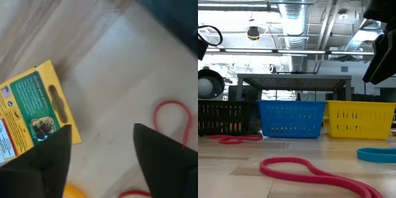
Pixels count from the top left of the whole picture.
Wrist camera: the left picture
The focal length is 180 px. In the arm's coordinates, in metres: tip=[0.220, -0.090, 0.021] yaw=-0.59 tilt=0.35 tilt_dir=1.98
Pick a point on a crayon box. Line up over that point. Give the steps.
Crayon box: pixel (19, 119)
Going straight down, the gripper lands at: (114, 116)
Error right in the image ~ -0.086 m
Error up in the image ~ -0.006 m
Image right, in the arm's axes = (cos(yaw), sin(yaw)) = (cos(-0.59), sin(-0.59)) = (0.831, -0.556)
Image up, in the arm's axes = (-sin(yaw), cos(yaw)) = (0.556, 0.831)
Move = error right * image right + error up * image up = -0.086 * (0.831, -0.556) + (-0.006) * (0.556, 0.831) = (-0.075, 0.043) m
Target = tip + move = (0.220, -0.090) + (-0.075, 0.043) = (0.145, -0.047) m
Length of the move = sqrt((-0.075)**2 + 0.043**2) = 0.086 m
Already lined up (within 0.02 m)? 0.086 >= 0.02, so no
